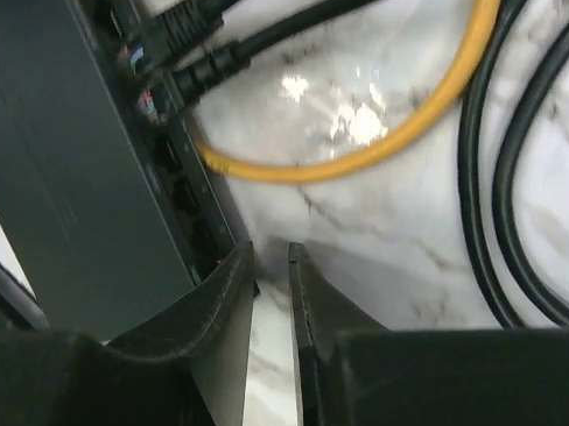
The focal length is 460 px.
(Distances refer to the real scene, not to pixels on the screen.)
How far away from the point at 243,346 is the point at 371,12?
0.301ft

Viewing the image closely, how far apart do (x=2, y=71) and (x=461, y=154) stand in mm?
149

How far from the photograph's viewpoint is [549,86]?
10.3cm

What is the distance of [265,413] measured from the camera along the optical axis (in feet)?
0.613

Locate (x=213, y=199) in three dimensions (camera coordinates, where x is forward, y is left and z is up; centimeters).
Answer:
(14.8, 2.3, 0.4)

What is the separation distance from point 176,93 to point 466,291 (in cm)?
9.9

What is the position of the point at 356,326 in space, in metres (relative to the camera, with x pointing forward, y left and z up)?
(0.081, -0.013, -0.020)

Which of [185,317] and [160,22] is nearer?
[185,317]

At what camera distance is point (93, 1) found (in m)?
0.129

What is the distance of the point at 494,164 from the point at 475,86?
0.82 inches

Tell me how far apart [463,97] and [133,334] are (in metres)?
0.093

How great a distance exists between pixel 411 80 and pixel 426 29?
1.3 centimetres

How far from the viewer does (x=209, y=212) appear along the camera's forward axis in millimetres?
149

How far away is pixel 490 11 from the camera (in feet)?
0.327

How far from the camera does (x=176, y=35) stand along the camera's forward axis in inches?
4.71

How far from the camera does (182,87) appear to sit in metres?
0.126

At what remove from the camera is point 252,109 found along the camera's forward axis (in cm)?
14.5

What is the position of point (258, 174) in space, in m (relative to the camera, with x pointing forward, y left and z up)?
(0.146, 0.008, 0.013)

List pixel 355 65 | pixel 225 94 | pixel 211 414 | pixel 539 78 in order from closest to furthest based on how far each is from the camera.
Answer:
pixel 211 414
pixel 539 78
pixel 355 65
pixel 225 94

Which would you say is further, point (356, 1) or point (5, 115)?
point (5, 115)

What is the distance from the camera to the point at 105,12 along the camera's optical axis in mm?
133

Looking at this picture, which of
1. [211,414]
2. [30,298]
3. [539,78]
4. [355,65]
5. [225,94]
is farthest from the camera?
[30,298]

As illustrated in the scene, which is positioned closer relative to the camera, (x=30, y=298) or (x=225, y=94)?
(x=225, y=94)
